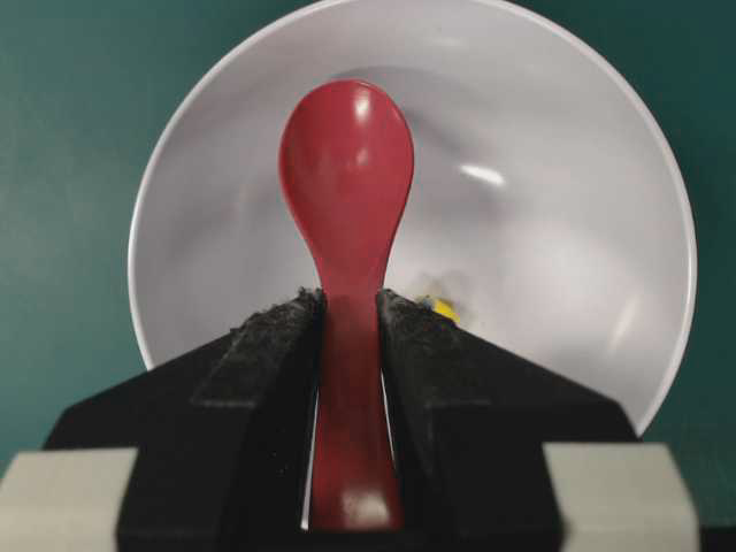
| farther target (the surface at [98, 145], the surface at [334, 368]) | The surface at [98, 145] |
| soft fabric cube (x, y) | Can't see any soft fabric cube |
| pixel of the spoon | [346, 207] |
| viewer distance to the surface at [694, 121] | 26.6 centimeters |
